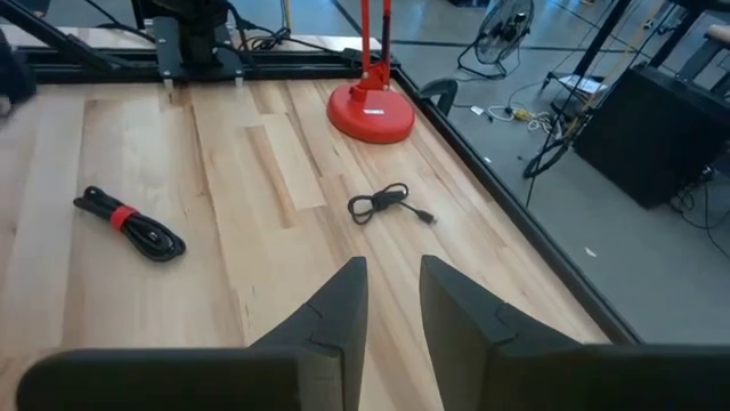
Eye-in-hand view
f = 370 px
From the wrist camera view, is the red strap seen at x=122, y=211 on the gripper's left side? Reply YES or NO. YES
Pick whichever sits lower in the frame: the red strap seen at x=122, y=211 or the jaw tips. the jaw tips
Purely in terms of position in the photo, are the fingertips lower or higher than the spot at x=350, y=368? higher
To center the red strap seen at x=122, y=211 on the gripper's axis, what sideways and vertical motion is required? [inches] left by 10.0, down by 3.1
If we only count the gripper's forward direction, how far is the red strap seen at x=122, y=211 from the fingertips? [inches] 9.8
